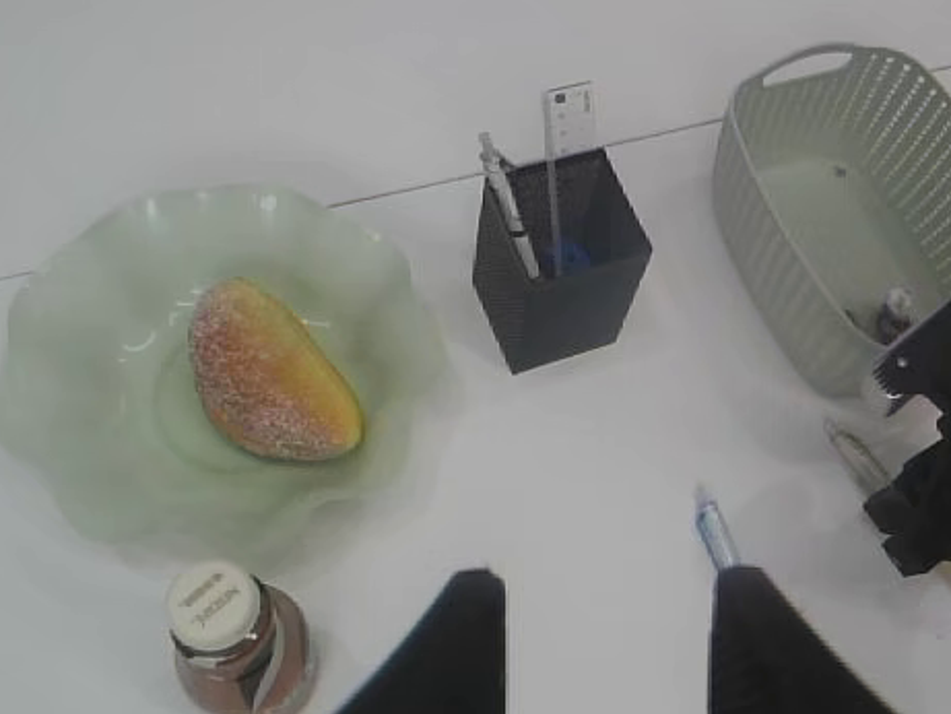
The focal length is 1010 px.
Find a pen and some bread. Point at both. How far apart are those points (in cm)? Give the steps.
Pen: at (863, 465), depth ≈ 63.7 cm
Bread: at (271, 388), depth ≈ 52.7 cm
Difference in the image plane ≈ 34.0 cm
Depth difference = 63.7 − 52.7 = 11.0 cm
Total distance = √(difference in the image plane² + depth difference²) = √(34.0² + 11.0²) = 35.7 cm
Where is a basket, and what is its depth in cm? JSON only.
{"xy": [859, 182], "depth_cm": 74.3}
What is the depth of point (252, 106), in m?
0.687
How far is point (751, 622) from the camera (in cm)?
10.1
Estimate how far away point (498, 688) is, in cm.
11.0
